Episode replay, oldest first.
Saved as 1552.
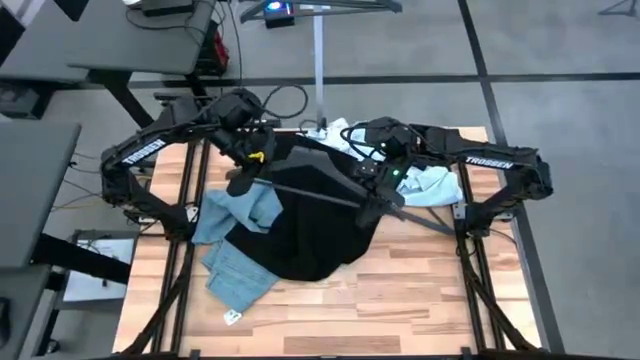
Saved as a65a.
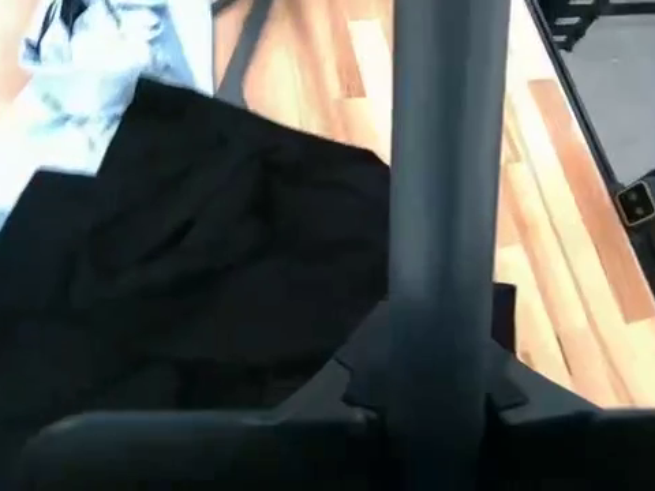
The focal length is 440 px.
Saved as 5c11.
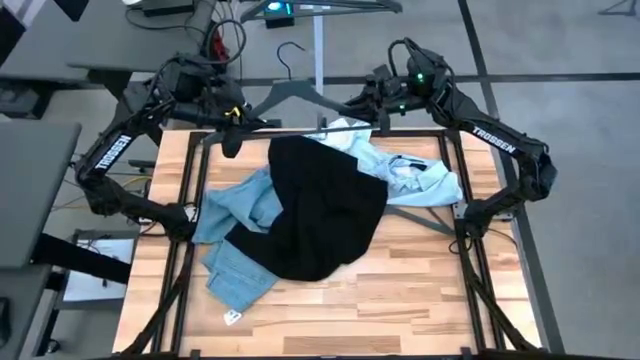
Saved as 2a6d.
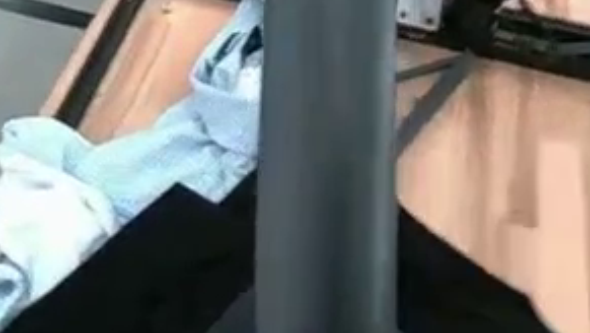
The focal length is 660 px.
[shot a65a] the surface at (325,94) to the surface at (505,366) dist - 505 mm
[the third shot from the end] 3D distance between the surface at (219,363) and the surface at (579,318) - 377 mm
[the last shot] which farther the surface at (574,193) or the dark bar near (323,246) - the surface at (574,193)
